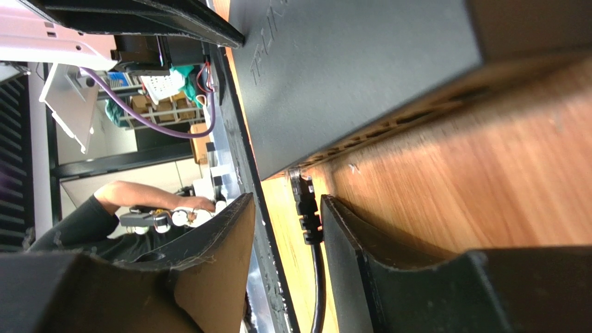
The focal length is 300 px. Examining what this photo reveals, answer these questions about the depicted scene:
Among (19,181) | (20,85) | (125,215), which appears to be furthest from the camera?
(20,85)

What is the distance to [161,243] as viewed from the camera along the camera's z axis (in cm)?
95.5

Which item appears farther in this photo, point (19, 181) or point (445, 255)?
point (19, 181)

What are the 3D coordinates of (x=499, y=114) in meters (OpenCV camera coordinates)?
(0.042, -0.010, 0.059)

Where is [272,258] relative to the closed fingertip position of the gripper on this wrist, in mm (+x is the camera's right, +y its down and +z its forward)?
(-22, 91, 199)

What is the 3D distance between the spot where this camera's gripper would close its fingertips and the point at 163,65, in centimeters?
38.3

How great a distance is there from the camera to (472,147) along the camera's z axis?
0.067m

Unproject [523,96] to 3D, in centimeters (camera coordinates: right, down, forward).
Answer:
(4.3, -1.3, 5.4)

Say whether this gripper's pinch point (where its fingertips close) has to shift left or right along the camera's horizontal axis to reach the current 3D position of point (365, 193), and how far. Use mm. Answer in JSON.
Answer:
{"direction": "right", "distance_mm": 29}

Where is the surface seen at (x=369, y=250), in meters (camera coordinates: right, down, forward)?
(0.020, 0.022, 0.078)

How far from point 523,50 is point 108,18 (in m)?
0.164

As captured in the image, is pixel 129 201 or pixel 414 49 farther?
pixel 129 201

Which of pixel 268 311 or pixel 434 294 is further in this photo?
pixel 268 311

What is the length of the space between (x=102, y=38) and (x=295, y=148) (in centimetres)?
39.4

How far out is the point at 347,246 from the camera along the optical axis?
0.091 metres

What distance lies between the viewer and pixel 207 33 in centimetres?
14.3

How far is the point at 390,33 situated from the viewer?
4.8 cm

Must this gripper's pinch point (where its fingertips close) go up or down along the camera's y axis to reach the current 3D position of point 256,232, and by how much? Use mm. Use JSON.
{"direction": "down", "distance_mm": 73}

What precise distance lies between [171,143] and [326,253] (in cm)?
492.9

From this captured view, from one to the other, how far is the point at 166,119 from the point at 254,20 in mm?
6016

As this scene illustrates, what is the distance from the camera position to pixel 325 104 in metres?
0.076

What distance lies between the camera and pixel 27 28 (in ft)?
1.064

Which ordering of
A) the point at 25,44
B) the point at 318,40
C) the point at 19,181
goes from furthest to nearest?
the point at 19,181
the point at 25,44
the point at 318,40

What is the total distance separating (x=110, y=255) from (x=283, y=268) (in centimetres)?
81.9

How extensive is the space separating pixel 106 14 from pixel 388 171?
14.4 cm

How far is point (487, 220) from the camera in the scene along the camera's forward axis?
0.219ft

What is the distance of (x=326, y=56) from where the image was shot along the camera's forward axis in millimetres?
70
